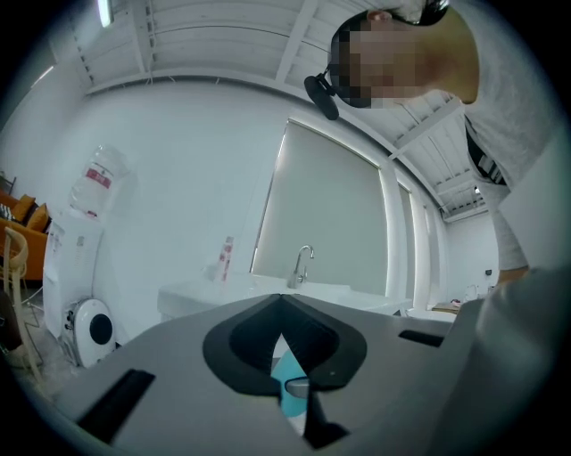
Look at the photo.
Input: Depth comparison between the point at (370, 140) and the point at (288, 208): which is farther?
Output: The point at (370, 140)
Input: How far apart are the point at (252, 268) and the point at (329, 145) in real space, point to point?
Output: 164 centimeters
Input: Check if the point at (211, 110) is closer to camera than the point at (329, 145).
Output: Yes
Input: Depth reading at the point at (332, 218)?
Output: 122 centimeters
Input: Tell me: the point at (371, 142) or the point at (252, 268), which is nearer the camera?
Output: The point at (252, 268)
